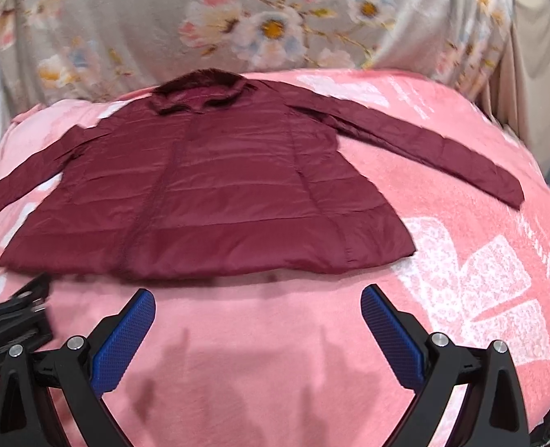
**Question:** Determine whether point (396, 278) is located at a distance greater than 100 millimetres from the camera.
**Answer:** Yes.

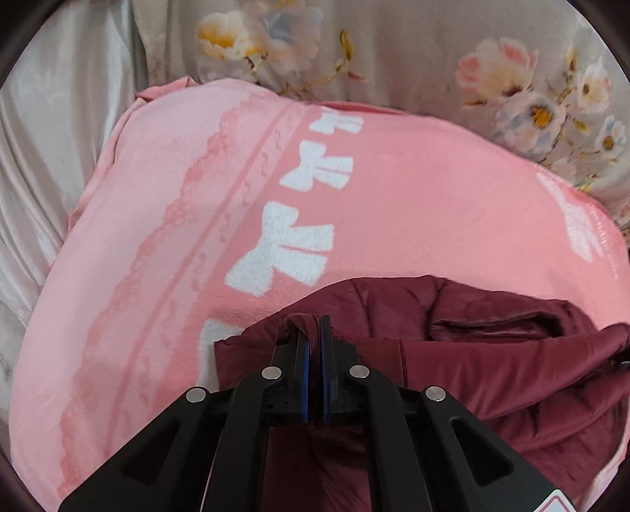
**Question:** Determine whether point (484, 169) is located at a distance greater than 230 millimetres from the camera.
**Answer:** Yes.

